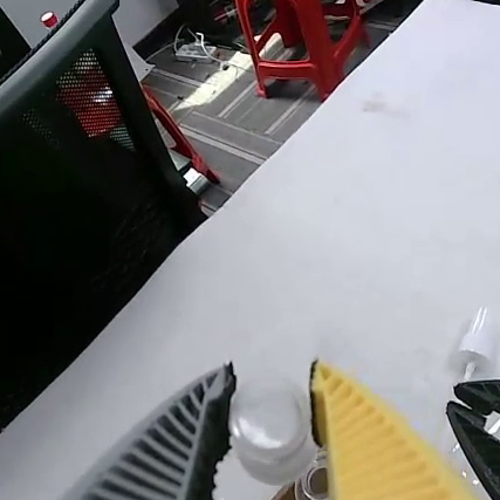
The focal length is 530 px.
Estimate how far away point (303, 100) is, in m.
1.98
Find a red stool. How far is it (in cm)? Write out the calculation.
Position in the image: (323, 63)
Opposite edges: (248, 49), (353, 49)
Size in the image = 353 - 248 = 105 px
Real size: about 38.5 cm
Distance = focal length * real size / size in the image = 530 * 38.5 / 105 = 194.3 cm
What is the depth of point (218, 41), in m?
2.42
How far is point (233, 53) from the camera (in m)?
2.33
